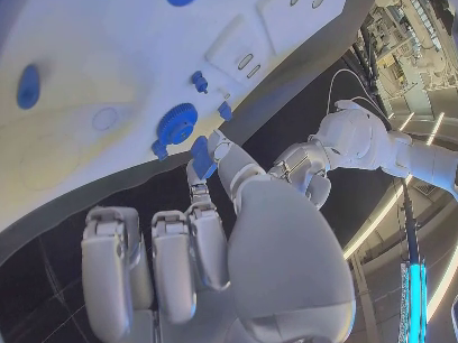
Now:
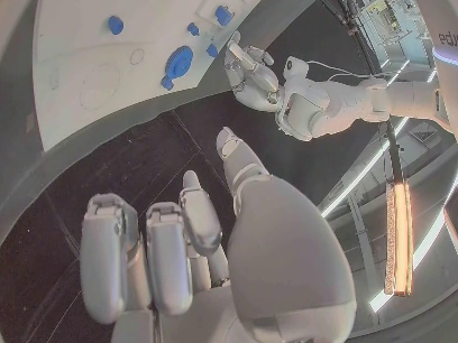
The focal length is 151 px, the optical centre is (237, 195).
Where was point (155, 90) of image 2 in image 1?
[143, 156]
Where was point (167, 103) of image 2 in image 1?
[163, 166]
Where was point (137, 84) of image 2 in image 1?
[113, 153]
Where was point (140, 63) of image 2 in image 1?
[113, 126]
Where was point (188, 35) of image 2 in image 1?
[191, 89]
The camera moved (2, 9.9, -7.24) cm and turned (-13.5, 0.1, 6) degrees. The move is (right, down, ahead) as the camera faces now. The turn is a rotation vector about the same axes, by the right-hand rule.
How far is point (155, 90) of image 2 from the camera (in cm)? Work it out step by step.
In image 1: (143, 156)
Lens distortion: too large to triangulate
Estimated depth ≈ 26.3 cm
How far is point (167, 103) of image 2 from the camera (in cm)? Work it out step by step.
In image 1: (163, 166)
Lens distortion: too large to triangulate
Estimated depth ≈ 35.6 cm
